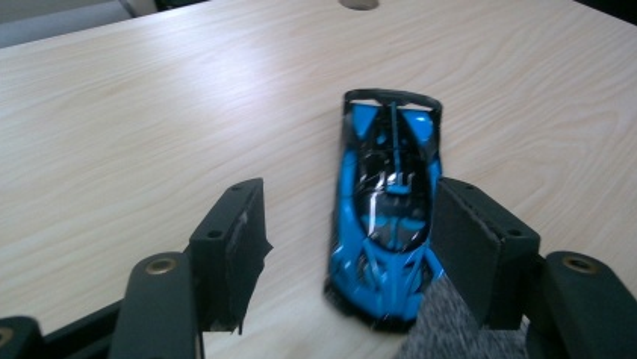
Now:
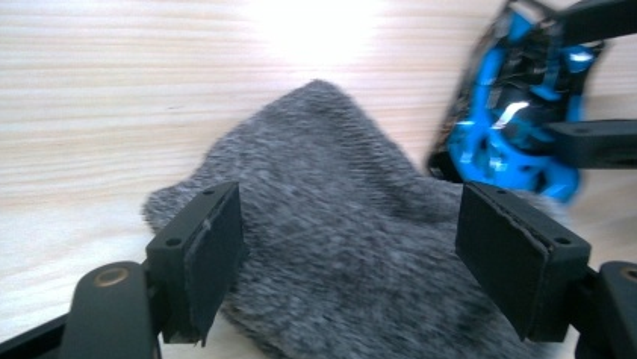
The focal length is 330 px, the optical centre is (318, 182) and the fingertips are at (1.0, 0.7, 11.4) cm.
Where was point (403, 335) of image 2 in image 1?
out of view
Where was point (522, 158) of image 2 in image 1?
[399, 258]
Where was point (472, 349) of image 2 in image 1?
out of view
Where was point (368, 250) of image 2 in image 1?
out of view
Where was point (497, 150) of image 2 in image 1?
[377, 262]
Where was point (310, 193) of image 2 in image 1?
out of view
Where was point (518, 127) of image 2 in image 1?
[387, 228]
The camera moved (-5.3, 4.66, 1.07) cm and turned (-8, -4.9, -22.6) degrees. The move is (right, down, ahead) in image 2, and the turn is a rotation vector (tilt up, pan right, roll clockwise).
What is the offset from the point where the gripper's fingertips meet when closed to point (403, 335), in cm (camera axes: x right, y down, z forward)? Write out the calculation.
In image 1: out of view, so can't triangulate
Depth by eye ≈ 10.3 cm
Right of the camera = (x - centre x) * depth / focal length = (403 - 318) * 10.3 / 330 = 2.7 cm
Down from the camera = (y - centre y) * depth / focal length = (335 - 182) * 10.3 / 330 = 4.8 cm
From the fingertips = (right, down, depth) - fingertips = (2.7, 4.8, 10.3) - (1.0, 0.7, 11.4) = (1.7, 4.1, -1.1) cm
Would the fingertips close on that exact spot? no
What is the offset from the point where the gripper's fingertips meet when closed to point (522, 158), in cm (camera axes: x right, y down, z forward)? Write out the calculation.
In image 1: (399, 258)
Lens distortion: small
With the camera's turn undone = (399, 258) rotated by (8, 4.9, 22.6) degrees = (400, 243)
Parallax in x = 400 - 522 = -122 px
Pixels from centre = 400 - 318 = 82 px
Depth = (focal length * move right - pixels from centre * move ahead) / parallax = (330 * (-5.3) - 82 * 1.07) / (-122) = (-1749 - 87.74) / (-122) = -1836.74 / (-122) = 15.1 cm
Right of the camera ≈ 9.5 cm
Down from the camera ≈ -1.1 cm
From the fingertips = (right, down, depth) - fingertips = (9.5, -1.1, 15.1) - (1.0, 0.7, 11.4) = (8.5, -1.8, 3.7) cm
Would the fingertips close on that exact spot? no
